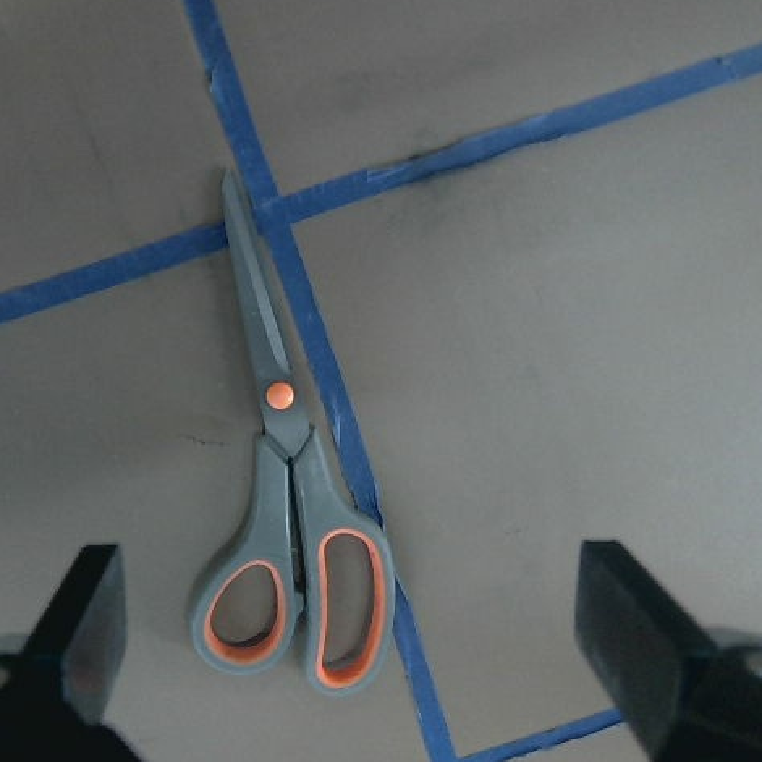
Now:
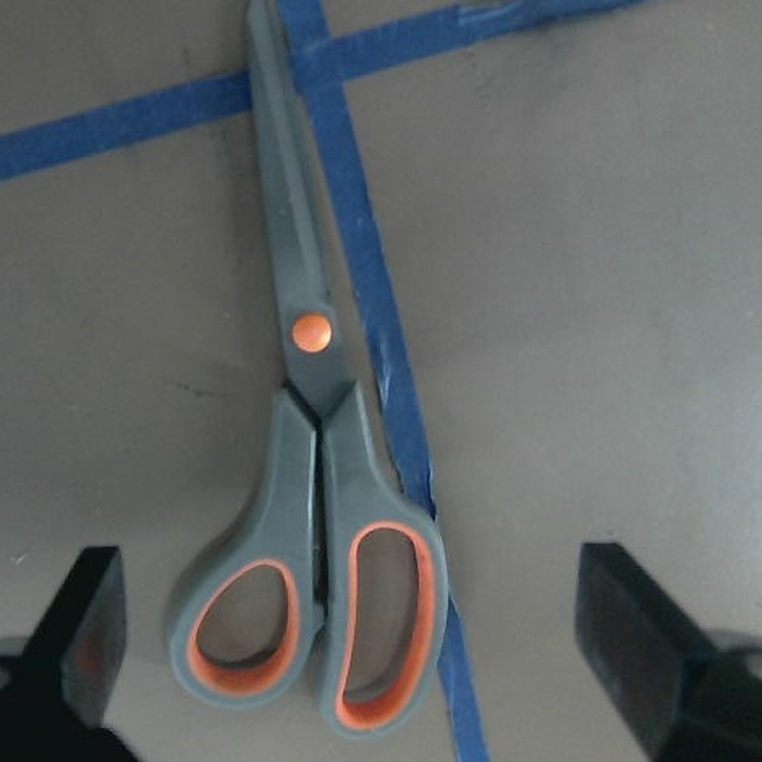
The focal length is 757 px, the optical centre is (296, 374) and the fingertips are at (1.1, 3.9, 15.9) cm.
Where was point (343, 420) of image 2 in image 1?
[307, 456]
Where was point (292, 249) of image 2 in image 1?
[262, 338]
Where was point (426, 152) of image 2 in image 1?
[352, 267]
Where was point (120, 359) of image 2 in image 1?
[146, 421]
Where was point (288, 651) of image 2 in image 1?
[279, 629]
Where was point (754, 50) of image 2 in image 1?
[579, 184]
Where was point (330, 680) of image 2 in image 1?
[312, 650]
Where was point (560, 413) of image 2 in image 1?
[469, 444]
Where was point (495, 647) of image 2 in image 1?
[438, 624]
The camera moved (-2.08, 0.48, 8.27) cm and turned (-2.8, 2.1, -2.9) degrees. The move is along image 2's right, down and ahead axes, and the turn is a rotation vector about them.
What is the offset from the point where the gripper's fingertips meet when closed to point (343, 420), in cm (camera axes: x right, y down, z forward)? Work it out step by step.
Match in image 1: (307, 456)
Lens distortion: small
Without the rotation = (307, 456) rotated by (2.8, -2.1, 2.9) degrees = (276, 419)
Shift in x = 276 - 343 = -67 px
Pixels from centre = 276 - 296 = -20 px
Depth = (focal length * move right - pixels from centre * move ahead) / shift = (757 * (-2.08) - (-20) * 8.27) / (-67) = (-1574.56 - (-165.4)) / (-67) = -1409.16 / (-67) = 21.0 cm
Right of the camera = (x - centre x) * depth / focal length = (343 - 296) * 21.0 / 757 = 1.3 cm
Down from the camera = (y - centre y) * depth / focal length = (420 - 374) * 21.0 / 757 = 1.3 cm
From the fingertips = (right, down, depth) - fingertips = (1.3, 1.3, 21.0) - (1.1, 3.9, 15.9) = (0.2, -2.6, 5.1) cm
Is that point where the fingertips would close? no
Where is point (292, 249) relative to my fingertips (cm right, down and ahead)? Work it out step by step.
Match in image 1: (262, 338)
Lens distortion: small
Without the rotation = (262, 338) rotated by (2.8, -2.1, 2.9) degrees = (237, 298)
Shift in x = 237 - 292 = -55 px
Pixels from centre = 237 - 296 = -59 px
Depth = (focal length * move right - pixels from centre * move ahead) / shift = (757 * (-2.08) - (-59) * 8.27) / (-55) = (-1574.56 - (-487.93)) / (-55) = -1086.63 / (-55) = 19.8 cm
Right of the camera = (x - centre x) * depth / focal length = (292 - 296) * 19.8 / 757 = -0.1 cm
Down from the camera = (y - centre y) * depth / focal length = (249 - 374) * 19.8 / 757 = -3.3 cm
From the fingertips = (right, down, depth) - fingertips = (-0.1, -3.3, 19.8) - (1.1, 3.9, 15.9) = (-1.2, -7.2, 3.9) cm
Is that point where the fingertips would close? no
